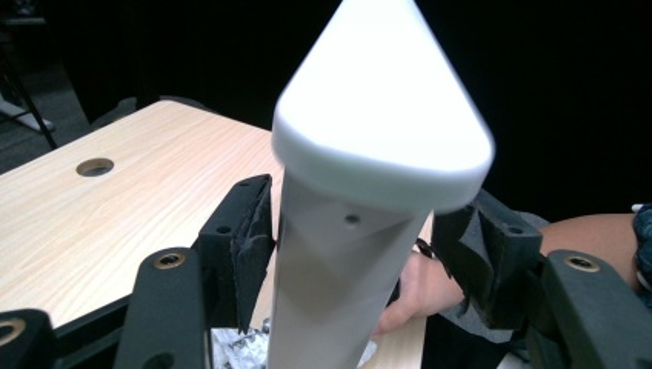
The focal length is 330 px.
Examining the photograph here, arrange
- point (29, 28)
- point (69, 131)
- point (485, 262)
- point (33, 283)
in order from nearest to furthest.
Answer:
point (485, 262), point (33, 283), point (69, 131), point (29, 28)

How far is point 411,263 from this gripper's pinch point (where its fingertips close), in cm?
22.3

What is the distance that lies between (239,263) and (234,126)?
2.015 ft

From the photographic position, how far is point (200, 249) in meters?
0.073

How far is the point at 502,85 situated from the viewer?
82.8 centimetres

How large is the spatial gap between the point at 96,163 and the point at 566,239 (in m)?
0.641

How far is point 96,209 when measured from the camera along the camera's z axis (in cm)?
43.8

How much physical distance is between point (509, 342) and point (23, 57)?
2.624m

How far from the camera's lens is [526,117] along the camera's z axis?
843 millimetres

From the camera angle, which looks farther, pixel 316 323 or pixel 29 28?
pixel 29 28

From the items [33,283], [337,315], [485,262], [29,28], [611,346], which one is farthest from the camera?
[29,28]

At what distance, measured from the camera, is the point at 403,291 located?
29.7 centimetres

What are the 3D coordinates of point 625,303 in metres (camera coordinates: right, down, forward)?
(0.051, 0.020, 0.057)

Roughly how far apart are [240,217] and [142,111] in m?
0.685

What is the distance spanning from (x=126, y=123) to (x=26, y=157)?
1.172 meters

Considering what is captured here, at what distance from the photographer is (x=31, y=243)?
38.4 cm

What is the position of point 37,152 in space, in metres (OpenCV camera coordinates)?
(-1.232, -0.136, 1.412)

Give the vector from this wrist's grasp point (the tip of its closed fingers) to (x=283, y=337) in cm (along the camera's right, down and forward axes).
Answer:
(-2.8, 5.7, 2.7)

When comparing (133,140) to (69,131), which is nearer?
(133,140)

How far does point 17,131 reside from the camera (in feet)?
4.935

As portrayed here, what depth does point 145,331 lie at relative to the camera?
51 millimetres

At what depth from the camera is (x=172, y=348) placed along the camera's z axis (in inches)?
1.92

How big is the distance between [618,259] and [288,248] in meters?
0.384

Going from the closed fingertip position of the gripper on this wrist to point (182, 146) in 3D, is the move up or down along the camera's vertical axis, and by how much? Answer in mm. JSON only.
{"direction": "up", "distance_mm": 73}

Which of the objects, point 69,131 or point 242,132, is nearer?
point 242,132

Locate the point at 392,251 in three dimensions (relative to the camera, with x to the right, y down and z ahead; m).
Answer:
(0.021, 0.021, 0.106)

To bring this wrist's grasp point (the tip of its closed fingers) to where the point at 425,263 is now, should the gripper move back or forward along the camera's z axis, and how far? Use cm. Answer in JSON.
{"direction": "forward", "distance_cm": 21.2}
